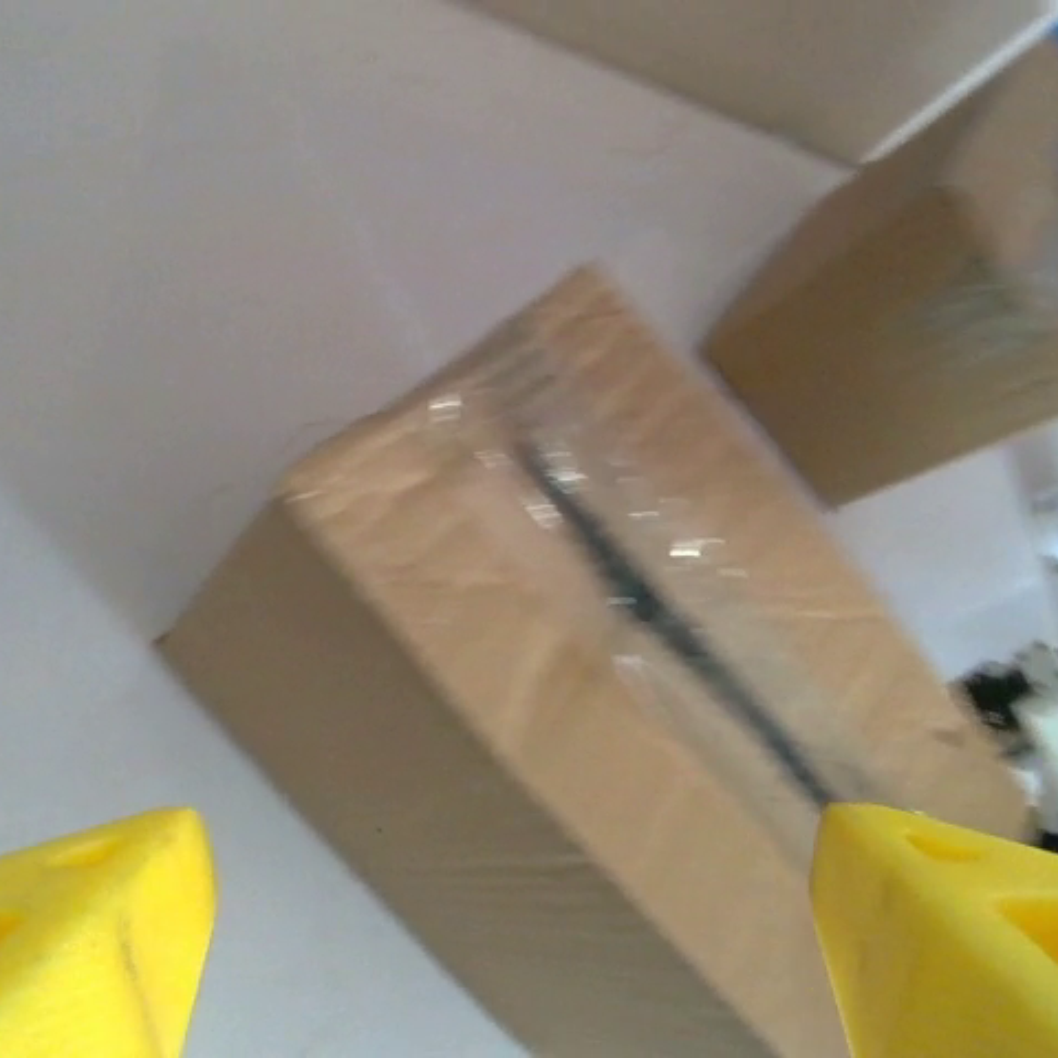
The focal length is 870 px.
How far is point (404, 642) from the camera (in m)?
0.20
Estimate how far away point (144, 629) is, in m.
0.32
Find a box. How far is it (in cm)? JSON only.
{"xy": [415, 640], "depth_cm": 19.6}
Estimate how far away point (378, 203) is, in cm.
44.1
